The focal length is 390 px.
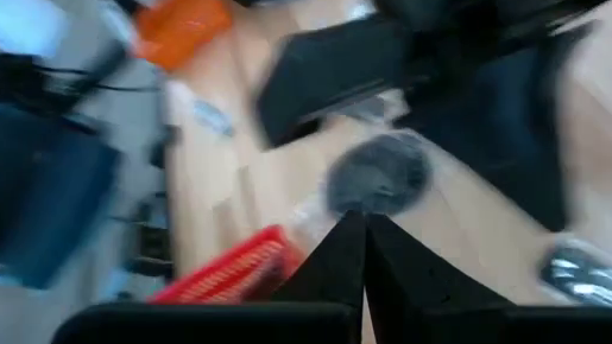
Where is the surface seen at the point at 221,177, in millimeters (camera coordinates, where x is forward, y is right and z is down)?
(441, -95, 6)

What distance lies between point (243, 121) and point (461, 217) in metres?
0.28

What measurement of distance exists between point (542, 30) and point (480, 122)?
1.70 inches

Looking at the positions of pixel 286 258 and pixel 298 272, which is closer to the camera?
pixel 298 272

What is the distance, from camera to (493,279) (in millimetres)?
248

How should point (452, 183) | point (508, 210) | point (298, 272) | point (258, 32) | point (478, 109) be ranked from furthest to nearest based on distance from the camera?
point (258, 32), point (452, 183), point (508, 210), point (478, 109), point (298, 272)

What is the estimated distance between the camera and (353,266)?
7.0 centimetres

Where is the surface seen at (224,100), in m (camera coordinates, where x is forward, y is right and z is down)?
(0.501, -0.105, -0.093)

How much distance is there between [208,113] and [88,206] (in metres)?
1.02

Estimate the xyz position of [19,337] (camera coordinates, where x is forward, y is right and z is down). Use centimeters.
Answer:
(213.8, -151.1, 87.5)

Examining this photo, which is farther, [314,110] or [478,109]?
[478,109]

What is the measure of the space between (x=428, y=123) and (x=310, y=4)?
379mm

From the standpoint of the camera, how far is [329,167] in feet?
1.18

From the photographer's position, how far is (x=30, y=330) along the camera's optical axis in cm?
211.7

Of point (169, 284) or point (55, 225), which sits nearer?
point (169, 284)

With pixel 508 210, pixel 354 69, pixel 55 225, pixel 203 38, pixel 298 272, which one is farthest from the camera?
pixel 55 225

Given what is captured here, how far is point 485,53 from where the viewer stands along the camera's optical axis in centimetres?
12.9

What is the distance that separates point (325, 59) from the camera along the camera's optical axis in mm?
100

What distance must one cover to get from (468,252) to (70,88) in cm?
77.1

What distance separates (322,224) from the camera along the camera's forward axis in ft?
1.11

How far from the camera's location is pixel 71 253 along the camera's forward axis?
1.28 meters

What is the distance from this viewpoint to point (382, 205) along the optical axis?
1.011ft

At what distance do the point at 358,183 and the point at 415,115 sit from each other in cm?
17.5
